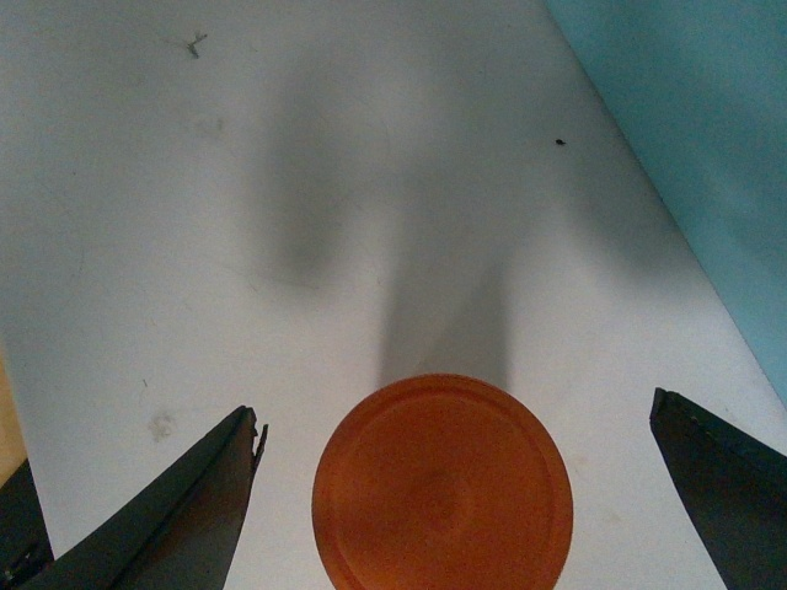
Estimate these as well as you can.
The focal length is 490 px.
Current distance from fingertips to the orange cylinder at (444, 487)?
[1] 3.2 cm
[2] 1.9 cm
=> 2
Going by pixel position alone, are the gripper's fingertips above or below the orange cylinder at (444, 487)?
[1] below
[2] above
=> 2
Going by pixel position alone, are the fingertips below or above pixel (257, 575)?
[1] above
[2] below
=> 1
